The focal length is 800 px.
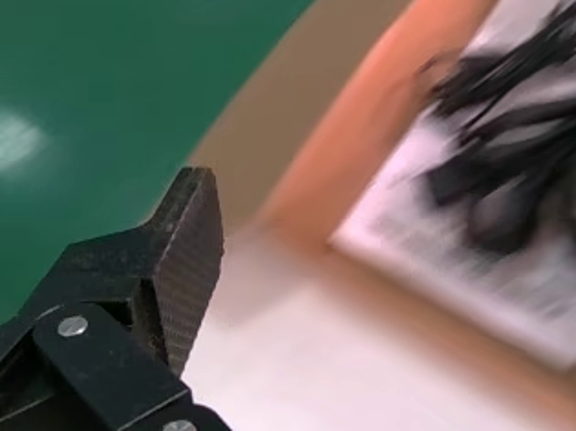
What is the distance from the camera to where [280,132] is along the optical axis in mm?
445

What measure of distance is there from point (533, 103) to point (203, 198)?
310 millimetres

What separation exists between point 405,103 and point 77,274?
0.34 m

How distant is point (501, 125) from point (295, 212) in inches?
4.79

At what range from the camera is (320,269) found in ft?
1.40

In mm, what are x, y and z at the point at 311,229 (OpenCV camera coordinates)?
(14, 7, 433)

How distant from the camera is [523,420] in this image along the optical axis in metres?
0.35

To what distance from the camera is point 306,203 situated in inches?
16.74

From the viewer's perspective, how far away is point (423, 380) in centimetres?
38.2

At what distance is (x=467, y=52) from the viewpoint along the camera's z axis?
1.503 feet

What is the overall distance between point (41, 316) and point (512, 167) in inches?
13.07

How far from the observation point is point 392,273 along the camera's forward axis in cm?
41.5

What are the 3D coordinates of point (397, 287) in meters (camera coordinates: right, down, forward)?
(0.057, 0.036, 0.406)

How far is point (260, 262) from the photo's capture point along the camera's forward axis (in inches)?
17.93

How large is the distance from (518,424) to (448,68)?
208mm

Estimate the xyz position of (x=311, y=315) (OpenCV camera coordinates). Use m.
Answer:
(0.014, 0.051, 0.425)

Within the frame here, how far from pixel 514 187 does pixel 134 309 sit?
0.31 m

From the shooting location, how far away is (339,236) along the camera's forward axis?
1.441 ft
